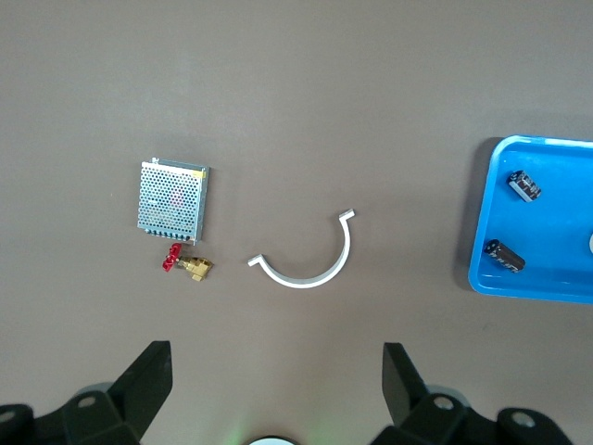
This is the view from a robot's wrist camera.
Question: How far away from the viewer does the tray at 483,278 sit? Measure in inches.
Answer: Around 24.2 inches.

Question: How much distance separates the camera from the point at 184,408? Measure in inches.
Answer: Maybe 27.6 inches.

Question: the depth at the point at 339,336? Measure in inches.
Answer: Maybe 26.0 inches.

